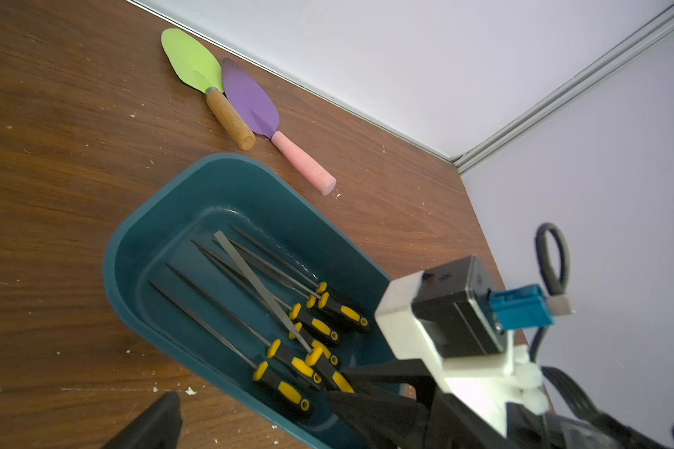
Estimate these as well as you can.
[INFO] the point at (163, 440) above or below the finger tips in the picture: Below.
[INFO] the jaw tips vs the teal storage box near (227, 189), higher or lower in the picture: Lower.
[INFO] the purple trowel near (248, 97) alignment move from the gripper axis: Left: 7.5 centimeters, up: 10.3 centimeters.
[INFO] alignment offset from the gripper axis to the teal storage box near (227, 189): Left: 7.3 centimeters, up: 2.4 centimeters.
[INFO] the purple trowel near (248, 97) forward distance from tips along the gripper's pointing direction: 34.1 centimeters.
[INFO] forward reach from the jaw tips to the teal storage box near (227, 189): 18.6 centimeters.
